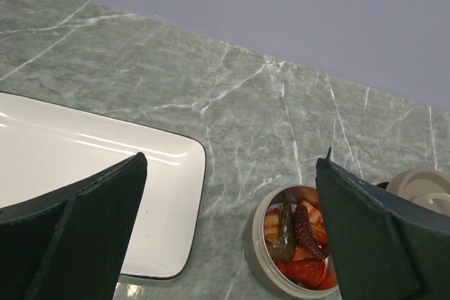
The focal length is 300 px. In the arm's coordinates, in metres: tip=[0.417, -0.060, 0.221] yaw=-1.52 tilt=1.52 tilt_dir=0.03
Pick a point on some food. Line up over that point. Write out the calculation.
Food: pixel (302, 263)
Spot straight below the gripper: (174, 250)
Error right in the picture: about 0.131 m
Error up in the picture: about -0.004 m
Picture right, in the arm's axes = (cos(yaw), sin(yaw)) = (cos(-1.52), sin(-1.52)) = (0.051, -0.999)
Picture up, in the arm's axes = (-sin(yaw), cos(yaw)) = (0.999, 0.051)
Move = error right * picture right + error up * picture up = 0.131 * (0.051, -0.999) + (-0.004) * (0.999, 0.051) = (0.003, -0.131) m
Target = tip + move = (0.417, -0.060) + (0.003, -0.131) = (0.420, -0.191) m
Length of the move = sqrt(0.003^2 + (-0.131)^2) = 0.131 m
Lined up already (within 0.02 m)? 0.131 >= 0.02, so no
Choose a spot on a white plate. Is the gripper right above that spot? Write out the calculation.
White plate: pixel (56, 145)
Spot straight below the gripper: (174, 250)
Error right in the picture: about -0.136 m
Error up in the picture: about 0.093 m
Picture right, in the arm's axes = (cos(yaw), sin(yaw)) = (cos(-1.52), sin(-1.52)) = (0.051, -0.999)
Picture up, in the arm's axes = (-sin(yaw), cos(yaw)) = (0.999, 0.051)
Move = error right * picture right + error up * picture up = -0.136 * (0.051, -0.999) + 0.093 * (0.999, 0.051) = (0.086, 0.141) m
Target = tip + move = (0.417, -0.060) + (0.086, 0.141) = (0.503, 0.081) m
Length of the move = sqrt(0.086^2 + 0.141^2) = 0.165 m
Lined up (within 0.02 m)? 0.165 >= 0.02, so no
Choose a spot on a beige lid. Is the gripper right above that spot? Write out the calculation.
Beige lid: pixel (426, 187)
Spot straight below the gripper: (174, 250)
Error right in the picture: about 0.268 m
Error up in the picture: about 0.076 m
Picture right, in the arm's axes = (cos(yaw), sin(yaw)) = (cos(-1.52), sin(-1.52)) = (0.051, -0.999)
Picture up, in the arm's axes = (-sin(yaw), cos(yaw)) = (0.999, 0.051)
Move = error right * picture right + error up * picture up = 0.268 * (0.051, -0.999) + 0.076 * (0.999, 0.051) = (0.090, -0.264) m
Target = tip + move = (0.417, -0.060) + (0.090, -0.264) = (0.507, -0.324) m
Length of the move = sqrt(0.090^2 + (-0.264)^2) = 0.279 m
Lined up (within 0.02 m)? 0.279 >= 0.02, so no
